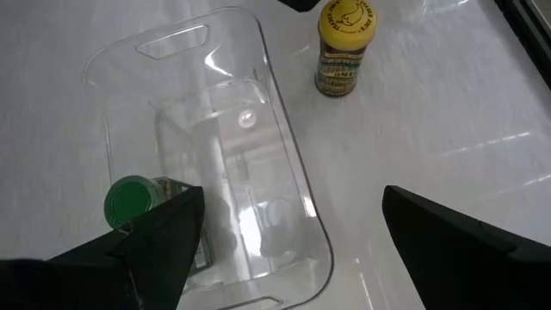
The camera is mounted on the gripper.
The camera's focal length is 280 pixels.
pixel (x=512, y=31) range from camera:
32.8 centimeters.
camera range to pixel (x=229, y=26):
37.6 centimeters.
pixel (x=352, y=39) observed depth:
23.0 centimeters.
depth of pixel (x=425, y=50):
33.6 centimeters.
